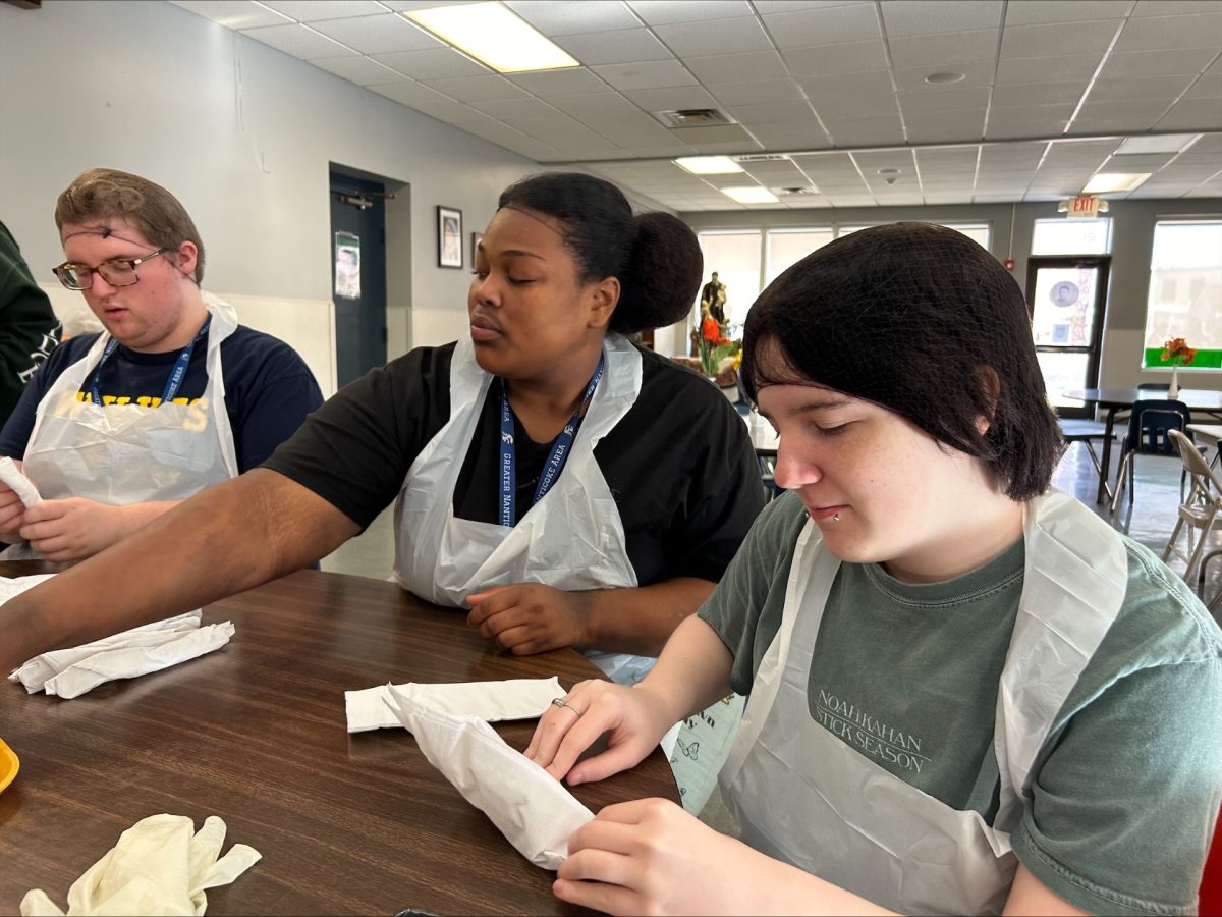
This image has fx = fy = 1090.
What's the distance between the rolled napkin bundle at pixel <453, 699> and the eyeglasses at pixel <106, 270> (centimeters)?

85.1 centimetres

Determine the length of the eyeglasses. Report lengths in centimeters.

15.1 centimetres

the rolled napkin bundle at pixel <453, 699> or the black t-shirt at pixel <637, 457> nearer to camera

the rolled napkin bundle

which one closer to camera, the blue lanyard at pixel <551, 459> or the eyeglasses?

the blue lanyard

